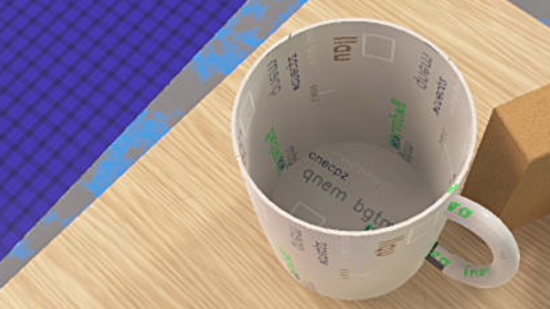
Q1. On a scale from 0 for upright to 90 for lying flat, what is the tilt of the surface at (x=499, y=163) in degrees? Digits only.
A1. 0

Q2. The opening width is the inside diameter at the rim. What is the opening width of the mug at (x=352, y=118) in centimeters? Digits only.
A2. 9.1

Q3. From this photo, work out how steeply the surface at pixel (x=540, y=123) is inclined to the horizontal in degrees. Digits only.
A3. 0

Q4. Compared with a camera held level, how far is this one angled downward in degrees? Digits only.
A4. 65

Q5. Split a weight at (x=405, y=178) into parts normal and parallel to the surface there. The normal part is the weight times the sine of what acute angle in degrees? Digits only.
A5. 90

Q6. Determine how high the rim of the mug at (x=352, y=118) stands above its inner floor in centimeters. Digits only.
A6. 10.8

